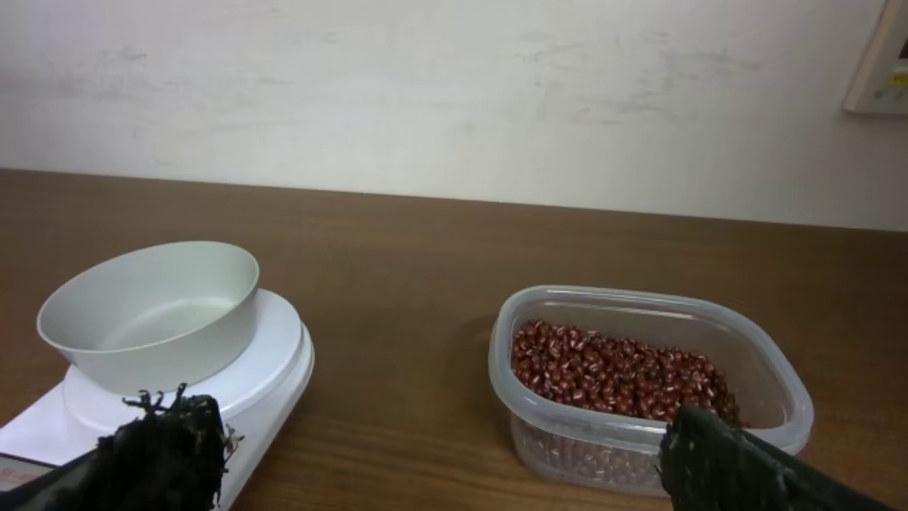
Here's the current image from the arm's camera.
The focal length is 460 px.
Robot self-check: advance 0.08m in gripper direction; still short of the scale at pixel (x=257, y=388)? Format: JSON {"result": true}
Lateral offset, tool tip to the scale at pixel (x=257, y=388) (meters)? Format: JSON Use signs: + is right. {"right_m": -0.118}
